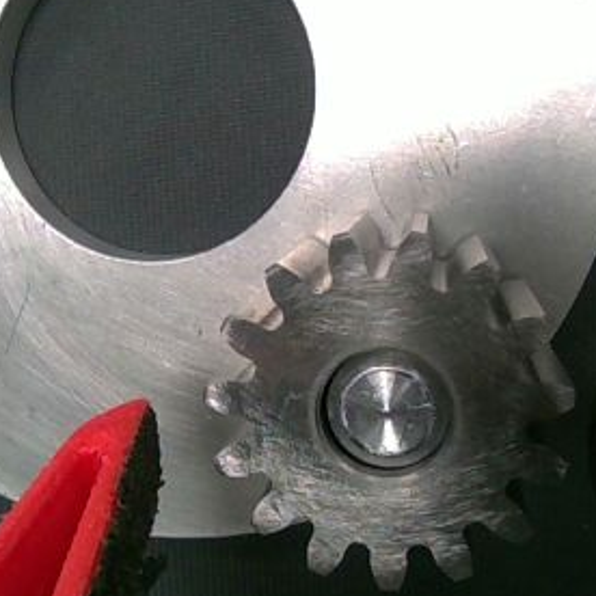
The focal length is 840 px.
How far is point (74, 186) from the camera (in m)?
0.130
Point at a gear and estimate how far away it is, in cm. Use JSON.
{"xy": [400, 376], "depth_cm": 9.0}
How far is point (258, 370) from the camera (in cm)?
9.3
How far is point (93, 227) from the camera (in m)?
0.131
